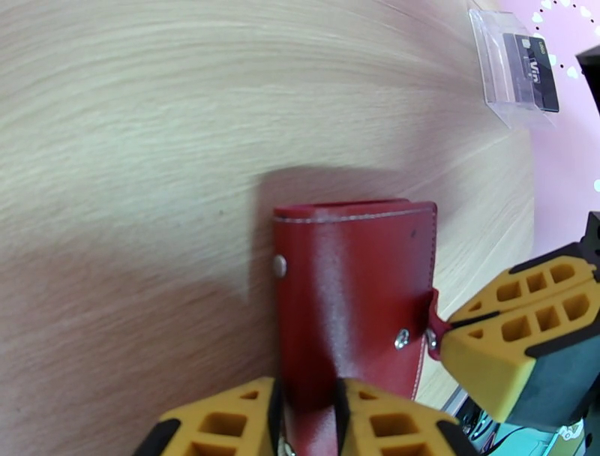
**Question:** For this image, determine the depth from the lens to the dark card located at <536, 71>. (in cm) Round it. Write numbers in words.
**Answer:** Twenty-one centimetres

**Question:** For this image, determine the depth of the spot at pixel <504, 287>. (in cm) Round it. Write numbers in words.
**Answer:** Ten centimetres

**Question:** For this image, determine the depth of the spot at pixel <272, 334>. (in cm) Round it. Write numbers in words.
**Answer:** Ten centimetres

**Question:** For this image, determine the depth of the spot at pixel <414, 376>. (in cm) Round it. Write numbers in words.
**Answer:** Twelve centimetres

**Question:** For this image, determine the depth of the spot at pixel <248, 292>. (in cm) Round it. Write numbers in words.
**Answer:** Nine centimetres

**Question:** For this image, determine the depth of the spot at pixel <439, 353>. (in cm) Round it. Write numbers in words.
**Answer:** Ten centimetres

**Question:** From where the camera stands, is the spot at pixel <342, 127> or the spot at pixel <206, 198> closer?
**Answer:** The spot at pixel <206, 198>

